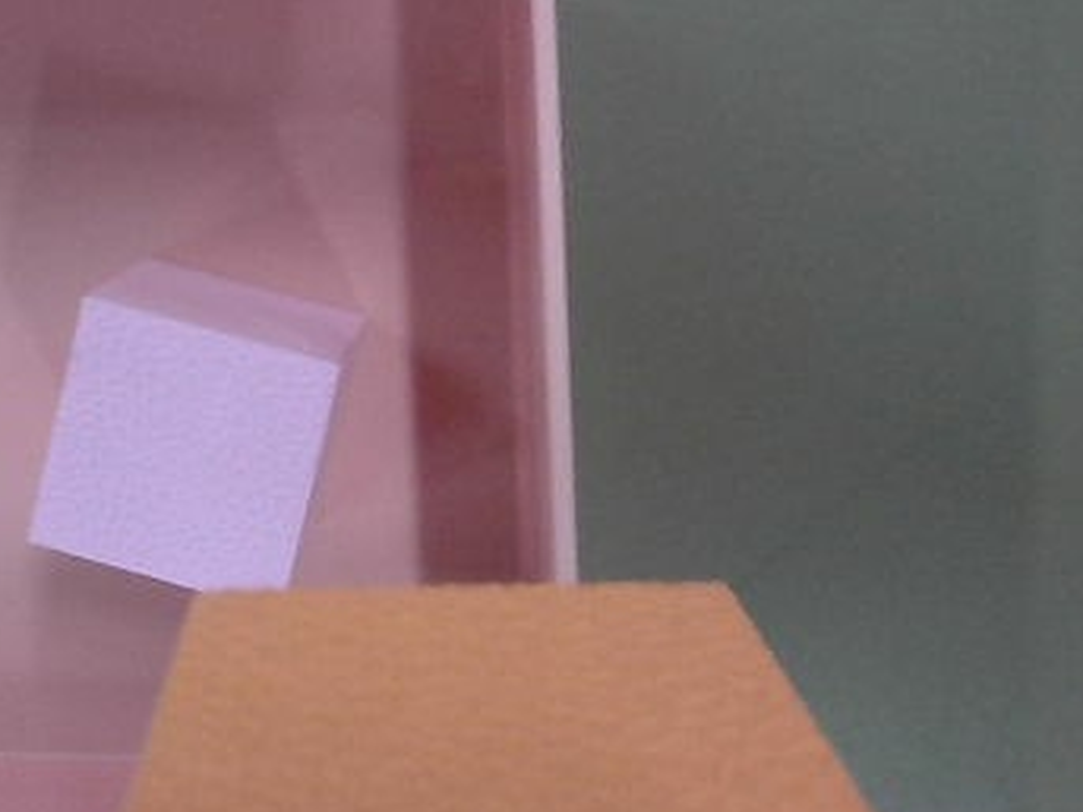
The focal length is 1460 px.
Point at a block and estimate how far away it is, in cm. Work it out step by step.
Location: (475, 781)
Endpoints: (137, 781), (850, 781)
Apparent span = 850 − 137 = 713 px
Actual span ≈ 4.8 cm
Distance = focal length × actual span ÷ apparent span = 1460 × 4.8 ÷ 713 = 9.8 cm
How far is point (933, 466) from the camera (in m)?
0.38
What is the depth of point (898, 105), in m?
0.37
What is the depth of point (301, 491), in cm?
33.5
